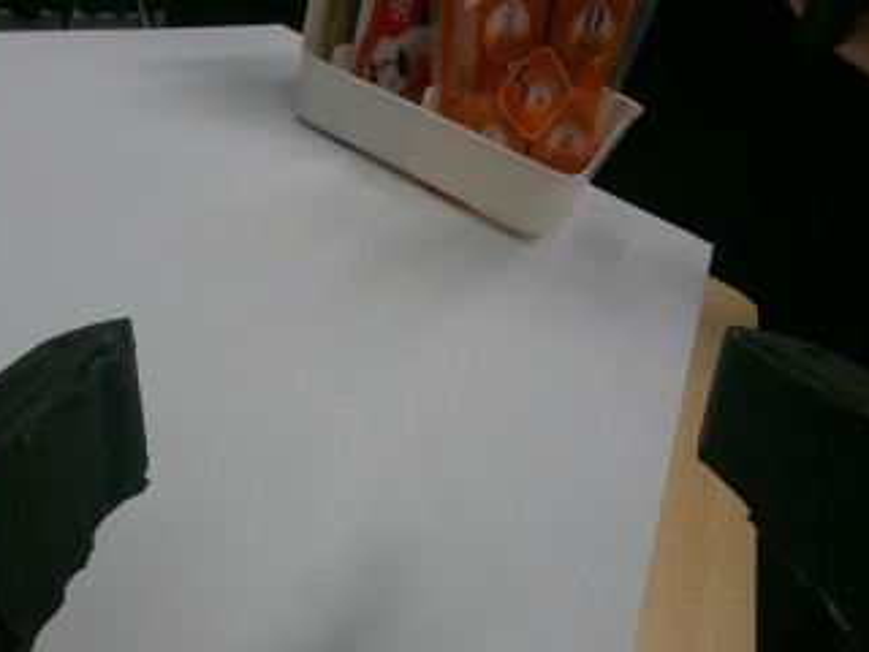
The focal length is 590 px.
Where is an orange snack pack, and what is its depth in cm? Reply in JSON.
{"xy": [392, 44], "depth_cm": 40.7}
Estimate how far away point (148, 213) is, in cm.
29.6
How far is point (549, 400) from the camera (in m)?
0.28
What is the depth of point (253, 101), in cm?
45.5
